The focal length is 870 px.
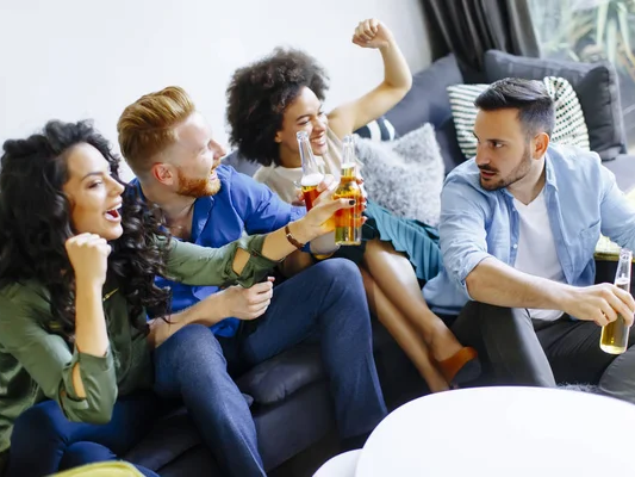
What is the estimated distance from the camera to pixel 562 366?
2467mm

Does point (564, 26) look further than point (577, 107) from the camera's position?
Yes

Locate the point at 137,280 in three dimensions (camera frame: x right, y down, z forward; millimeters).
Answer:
(-444, 104, 2145)

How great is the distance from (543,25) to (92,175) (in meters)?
2.86

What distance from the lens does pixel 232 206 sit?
8.09 feet

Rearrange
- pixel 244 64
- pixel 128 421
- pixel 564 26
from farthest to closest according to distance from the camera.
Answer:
pixel 564 26 → pixel 244 64 → pixel 128 421

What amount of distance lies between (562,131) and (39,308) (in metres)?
2.22

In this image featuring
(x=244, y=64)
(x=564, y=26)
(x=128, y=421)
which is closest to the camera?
(x=128, y=421)

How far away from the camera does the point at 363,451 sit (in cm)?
184

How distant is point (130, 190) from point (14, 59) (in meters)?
0.80

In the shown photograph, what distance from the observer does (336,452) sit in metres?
2.58

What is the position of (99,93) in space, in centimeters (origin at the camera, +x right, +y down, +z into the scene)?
(-74, -49, 295)

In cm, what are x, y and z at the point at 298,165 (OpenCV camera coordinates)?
(-6, -24, 287)

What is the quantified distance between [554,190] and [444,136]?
3.94ft

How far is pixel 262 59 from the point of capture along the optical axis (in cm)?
294

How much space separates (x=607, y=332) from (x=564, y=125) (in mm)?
1433

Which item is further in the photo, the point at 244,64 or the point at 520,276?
the point at 244,64

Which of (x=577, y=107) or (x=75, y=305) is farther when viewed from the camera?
(x=577, y=107)

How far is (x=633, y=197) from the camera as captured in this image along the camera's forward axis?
2808mm

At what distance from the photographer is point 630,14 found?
4034mm

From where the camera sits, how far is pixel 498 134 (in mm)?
2376

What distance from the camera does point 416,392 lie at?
108 inches

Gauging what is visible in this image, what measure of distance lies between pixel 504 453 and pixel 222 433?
27.2 inches
